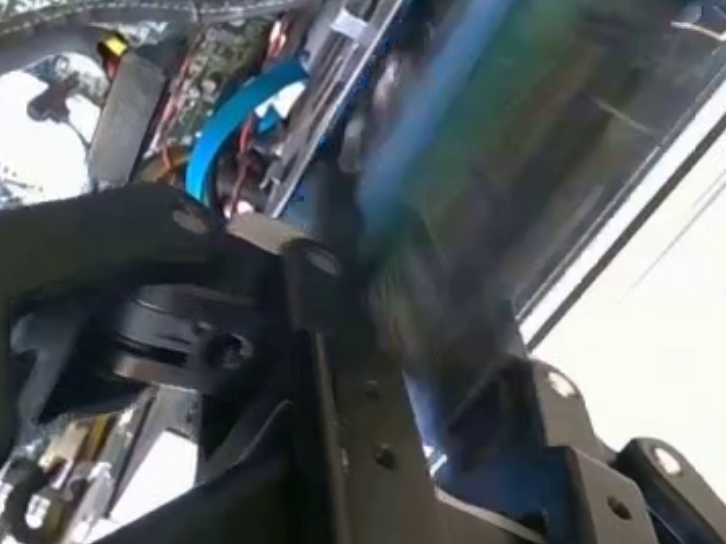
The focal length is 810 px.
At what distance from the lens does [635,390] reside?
16.32 inches

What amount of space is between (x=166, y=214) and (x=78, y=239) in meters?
0.01

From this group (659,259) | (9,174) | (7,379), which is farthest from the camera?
(659,259)

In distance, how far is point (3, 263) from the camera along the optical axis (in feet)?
0.28

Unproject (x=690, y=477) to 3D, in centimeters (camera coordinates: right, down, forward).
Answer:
(4.8, 3.0, 11.8)

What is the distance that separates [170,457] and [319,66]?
127 millimetres

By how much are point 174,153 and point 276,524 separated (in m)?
0.23

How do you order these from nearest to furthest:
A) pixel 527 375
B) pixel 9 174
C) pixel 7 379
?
pixel 7 379 → pixel 527 375 → pixel 9 174

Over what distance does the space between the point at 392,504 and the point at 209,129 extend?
177mm

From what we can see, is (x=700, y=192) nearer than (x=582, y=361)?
Yes

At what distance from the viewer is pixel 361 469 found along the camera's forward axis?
82 mm

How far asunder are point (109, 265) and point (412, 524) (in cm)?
4.7

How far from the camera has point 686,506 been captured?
4.40 inches

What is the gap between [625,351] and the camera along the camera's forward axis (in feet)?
1.32

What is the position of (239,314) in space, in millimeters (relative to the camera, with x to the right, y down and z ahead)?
(-17, 6, 110)

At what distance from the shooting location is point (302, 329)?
10.3 centimetres

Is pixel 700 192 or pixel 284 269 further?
pixel 700 192

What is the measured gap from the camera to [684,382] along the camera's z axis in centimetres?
41.2

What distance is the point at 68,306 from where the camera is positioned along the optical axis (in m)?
0.09

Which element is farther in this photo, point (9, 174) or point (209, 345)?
point (9, 174)

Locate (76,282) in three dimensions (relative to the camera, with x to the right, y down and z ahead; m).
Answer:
(-0.033, 0.001, 0.092)

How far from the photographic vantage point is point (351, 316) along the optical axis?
0.11 m

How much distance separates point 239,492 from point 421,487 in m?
0.02
